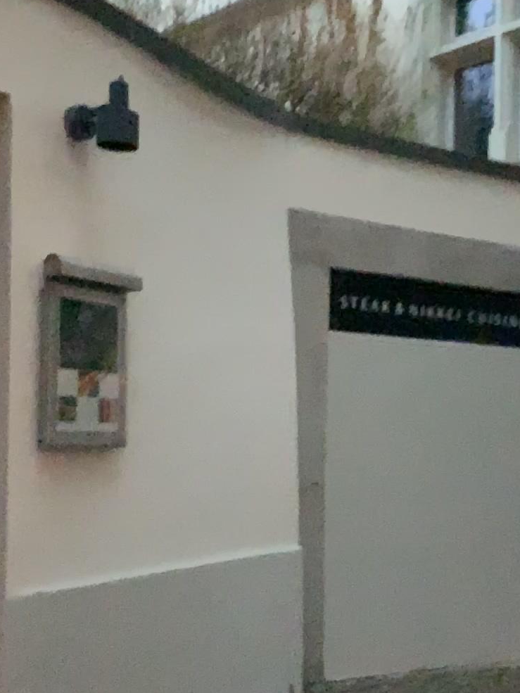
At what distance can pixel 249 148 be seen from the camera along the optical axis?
185 inches

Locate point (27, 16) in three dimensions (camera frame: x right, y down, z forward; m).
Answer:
(-0.71, -1.01, 3.52)

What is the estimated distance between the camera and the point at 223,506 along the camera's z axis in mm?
4365

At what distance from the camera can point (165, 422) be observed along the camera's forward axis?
161 inches

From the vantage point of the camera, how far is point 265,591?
4.59 metres

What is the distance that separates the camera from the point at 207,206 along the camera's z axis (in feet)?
14.6

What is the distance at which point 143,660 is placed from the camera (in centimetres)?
384

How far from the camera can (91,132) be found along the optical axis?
3580 mm

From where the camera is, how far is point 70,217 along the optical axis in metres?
3.63

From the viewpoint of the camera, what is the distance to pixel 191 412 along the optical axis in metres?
4.24

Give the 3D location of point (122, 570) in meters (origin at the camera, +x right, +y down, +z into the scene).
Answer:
(-0.46, 0.75, 3.77)
